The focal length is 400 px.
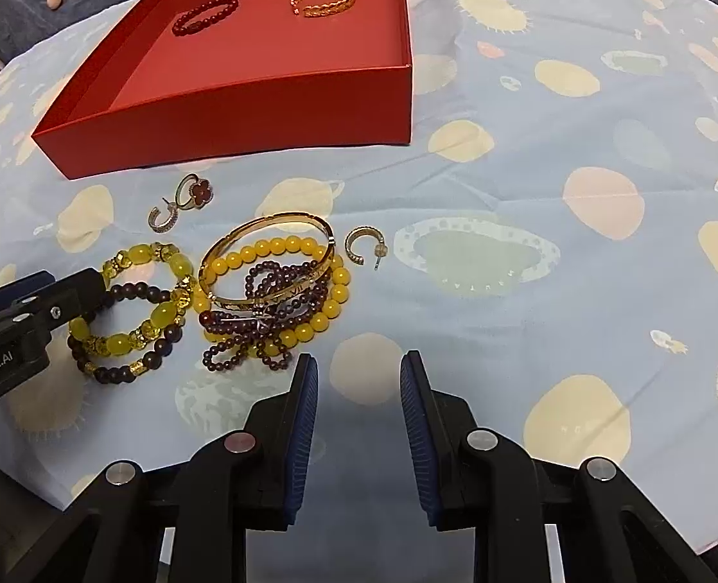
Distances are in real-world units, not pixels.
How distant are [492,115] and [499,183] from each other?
0.050 metres

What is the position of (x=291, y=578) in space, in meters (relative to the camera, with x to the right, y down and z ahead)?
(-0.025, 0.110, 0.121)

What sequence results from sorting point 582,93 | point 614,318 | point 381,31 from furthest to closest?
point 381,31 > point 582,93 > point 614,318

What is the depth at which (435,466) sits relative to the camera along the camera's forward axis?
7.6cm

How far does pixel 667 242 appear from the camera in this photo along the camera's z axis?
155 millimetres

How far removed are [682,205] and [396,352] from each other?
0.178 meters

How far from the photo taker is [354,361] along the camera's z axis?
15.4 centimetres

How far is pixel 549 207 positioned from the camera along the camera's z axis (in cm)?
17.1

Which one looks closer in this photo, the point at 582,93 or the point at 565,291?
the point at 565,291

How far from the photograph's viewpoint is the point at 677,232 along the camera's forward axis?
0.514 ft

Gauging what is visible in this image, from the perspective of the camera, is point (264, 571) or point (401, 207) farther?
point (401, 207)

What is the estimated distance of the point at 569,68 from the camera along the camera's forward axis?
0.213m

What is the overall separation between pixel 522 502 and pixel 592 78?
267 millimetres

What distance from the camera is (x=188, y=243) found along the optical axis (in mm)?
187

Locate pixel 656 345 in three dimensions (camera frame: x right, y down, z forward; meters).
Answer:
(0.129, 0.026, 0.137)

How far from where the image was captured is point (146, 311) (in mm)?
174

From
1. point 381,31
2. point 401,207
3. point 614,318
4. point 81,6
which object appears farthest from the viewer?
point 81,6

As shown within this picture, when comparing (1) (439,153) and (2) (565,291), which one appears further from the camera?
(1) (439,153)

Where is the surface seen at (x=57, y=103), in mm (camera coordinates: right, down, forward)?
(-212, -128, 195)

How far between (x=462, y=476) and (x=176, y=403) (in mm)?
127

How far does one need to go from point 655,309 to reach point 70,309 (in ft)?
0.845

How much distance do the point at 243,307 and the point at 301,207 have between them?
5.5 cm

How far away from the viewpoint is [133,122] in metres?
0.178
